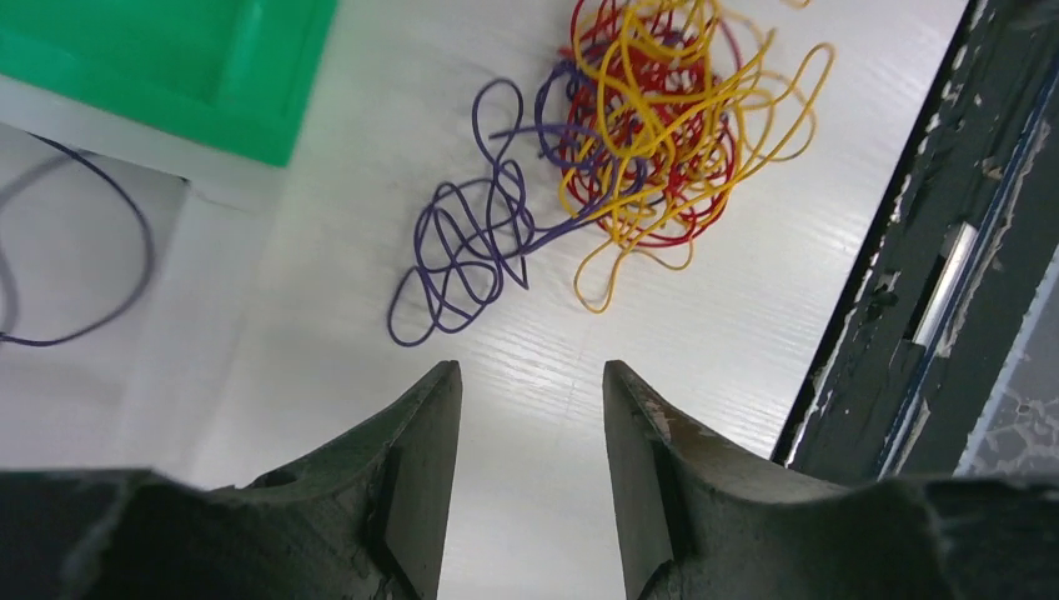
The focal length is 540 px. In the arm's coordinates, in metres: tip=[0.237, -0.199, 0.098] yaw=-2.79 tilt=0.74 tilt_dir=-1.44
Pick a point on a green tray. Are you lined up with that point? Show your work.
Green tray: pixel (192, 65)
Spot straight below the gripper: (491, 310)
Error right in the image ≈ -0.107 m
Error up in the image ≈ 0.095 m
Image right, in the arm's axes = (cos(yaw), sin(yaw)) = (cos(-2.79), sin(-2.79)) = (-0.939, -0.344)
Image up, in the arm's axes = (-sin(yaw), cos(yaw)) = (0.344, -0.939)
Move = error right * image right + error up * image up = -0.107 * (-0.939, -0.344) + 0.095 * (0.344, -0.939) = (0.133, -0.052) m
Goal = tip + move = (0.237, -0.199) + (0.133, -0.052) = (0.370, -0.251) m
Length of the move = sqrt(0.133^2 + (-0.052)^2) = 0.143 m
Lined up (within 0.02 m)? 0.143 >= 0.02, so no
